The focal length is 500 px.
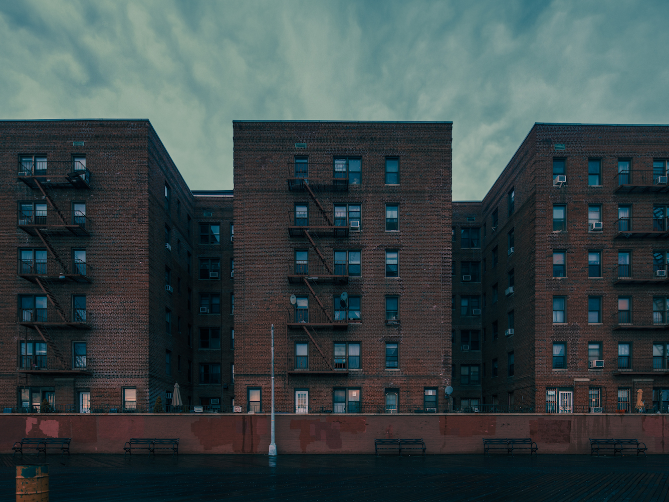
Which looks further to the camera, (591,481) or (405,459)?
(405,459)

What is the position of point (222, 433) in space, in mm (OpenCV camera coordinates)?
(-5586, 9126, 25043)

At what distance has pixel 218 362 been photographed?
4580 cm

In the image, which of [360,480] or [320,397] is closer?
[360,480]

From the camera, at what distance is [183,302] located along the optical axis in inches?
1665

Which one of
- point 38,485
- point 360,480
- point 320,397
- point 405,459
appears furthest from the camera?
point 320,397

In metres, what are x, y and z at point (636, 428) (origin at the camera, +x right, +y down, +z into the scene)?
(15.41, 9.06, 25.46)

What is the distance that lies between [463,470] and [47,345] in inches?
1047

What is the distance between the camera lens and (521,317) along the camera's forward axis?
3616cm

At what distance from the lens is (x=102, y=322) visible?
32.3m

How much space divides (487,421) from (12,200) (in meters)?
32.5

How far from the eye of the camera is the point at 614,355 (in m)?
33.0

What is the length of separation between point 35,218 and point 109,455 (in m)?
16.9

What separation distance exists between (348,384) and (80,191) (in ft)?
71.4

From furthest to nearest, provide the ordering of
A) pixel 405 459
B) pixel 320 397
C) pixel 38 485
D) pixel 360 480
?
pixel 320 397, pixel 405 459, pixel 360 480, pixel 38 485

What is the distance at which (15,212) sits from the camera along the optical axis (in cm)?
3326

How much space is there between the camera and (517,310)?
37.0 metres

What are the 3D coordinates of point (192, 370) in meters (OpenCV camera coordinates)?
(-12.57, 10.58, 44.40)

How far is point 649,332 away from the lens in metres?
33.1

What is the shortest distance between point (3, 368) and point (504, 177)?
39098 mm

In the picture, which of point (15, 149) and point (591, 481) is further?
point (15, 149)

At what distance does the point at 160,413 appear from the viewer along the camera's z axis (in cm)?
2615

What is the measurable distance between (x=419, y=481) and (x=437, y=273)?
17.8 metres
